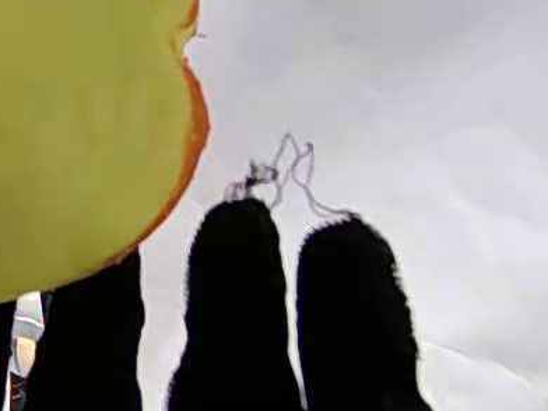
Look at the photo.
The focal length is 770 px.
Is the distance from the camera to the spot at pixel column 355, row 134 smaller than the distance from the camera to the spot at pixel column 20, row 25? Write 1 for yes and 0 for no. 0
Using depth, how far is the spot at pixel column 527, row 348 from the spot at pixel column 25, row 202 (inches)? 27.4 inches.
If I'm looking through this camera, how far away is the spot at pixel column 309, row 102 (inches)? 30.5 inches.
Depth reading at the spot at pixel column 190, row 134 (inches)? 4.4 inches.
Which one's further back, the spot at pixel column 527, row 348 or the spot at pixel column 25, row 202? The spot at pixel column 527, row 348.
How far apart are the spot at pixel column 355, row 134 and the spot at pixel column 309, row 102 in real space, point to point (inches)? 2.1 inches.
